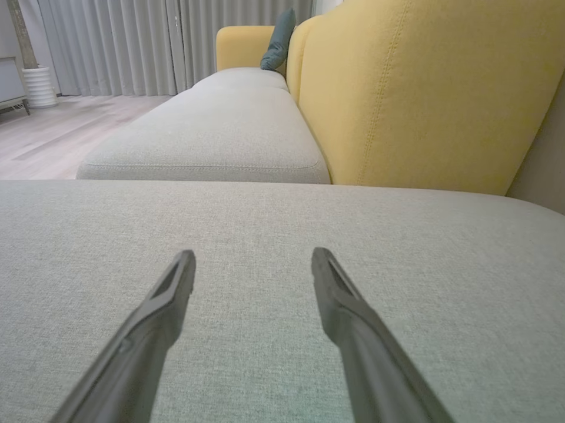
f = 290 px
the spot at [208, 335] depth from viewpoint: 18.1 cm
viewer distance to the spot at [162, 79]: 344.4 cm
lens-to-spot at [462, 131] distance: 51.6 cm
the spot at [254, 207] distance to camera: 33.7 cm
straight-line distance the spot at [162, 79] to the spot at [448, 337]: 396.7 cm
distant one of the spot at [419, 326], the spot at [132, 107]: The spot at [132, 107]
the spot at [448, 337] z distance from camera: 20.0 cm
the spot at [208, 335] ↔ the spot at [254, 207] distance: 17.9 cm
